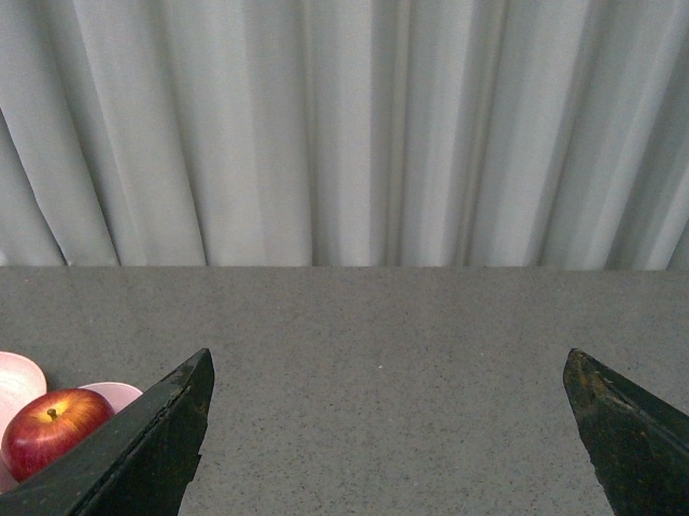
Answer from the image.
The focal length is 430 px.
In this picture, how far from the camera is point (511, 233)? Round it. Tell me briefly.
Around 0.69 metres.

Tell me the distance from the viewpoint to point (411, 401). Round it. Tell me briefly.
Looks like 0.46 metres.

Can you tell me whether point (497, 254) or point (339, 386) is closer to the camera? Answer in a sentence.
The closer one is point (339, 386).

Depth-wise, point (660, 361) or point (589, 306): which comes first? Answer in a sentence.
That's point (660, 361).

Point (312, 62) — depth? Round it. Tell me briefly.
Approximately 0.58 metres.

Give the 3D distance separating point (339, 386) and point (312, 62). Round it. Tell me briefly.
0.42 metres

